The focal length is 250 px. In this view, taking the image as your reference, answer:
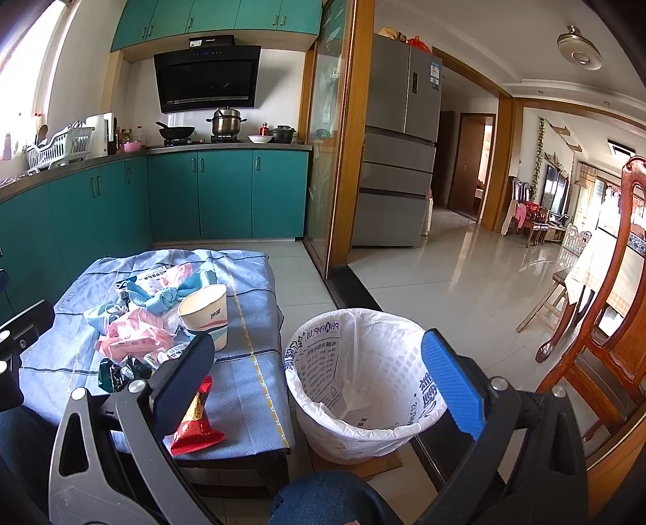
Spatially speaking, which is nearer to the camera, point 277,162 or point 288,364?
point 288,364

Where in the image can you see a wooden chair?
(628,331)

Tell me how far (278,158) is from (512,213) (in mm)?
3581

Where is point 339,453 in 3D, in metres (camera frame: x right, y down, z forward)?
(0.030, 0.301, 0.305)

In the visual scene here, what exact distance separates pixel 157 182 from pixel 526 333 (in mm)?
2790

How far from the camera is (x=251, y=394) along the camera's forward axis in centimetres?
27.7

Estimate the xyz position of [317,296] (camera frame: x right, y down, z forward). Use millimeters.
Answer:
(-12, 192, 1377)

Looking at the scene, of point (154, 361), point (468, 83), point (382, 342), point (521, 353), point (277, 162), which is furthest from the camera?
point (468, 83)

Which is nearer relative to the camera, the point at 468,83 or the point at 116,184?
the point at 116,184

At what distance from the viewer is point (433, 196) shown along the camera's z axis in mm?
4571

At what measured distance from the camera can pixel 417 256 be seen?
2074mm

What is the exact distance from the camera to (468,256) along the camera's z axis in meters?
2.241

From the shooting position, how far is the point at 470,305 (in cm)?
142.6

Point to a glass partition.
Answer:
(327,162)

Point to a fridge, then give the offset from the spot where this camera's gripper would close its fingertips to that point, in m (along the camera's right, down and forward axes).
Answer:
(400, 141), offset (0.625, -0.974, 1.582)

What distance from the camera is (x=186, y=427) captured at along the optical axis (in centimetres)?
18.8

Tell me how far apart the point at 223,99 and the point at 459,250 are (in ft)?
9.007

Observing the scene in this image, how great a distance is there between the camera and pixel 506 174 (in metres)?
2.995

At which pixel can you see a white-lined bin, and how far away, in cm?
(363,384), 52.1 cm

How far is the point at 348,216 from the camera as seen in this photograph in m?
1.579

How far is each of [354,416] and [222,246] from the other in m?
1.653
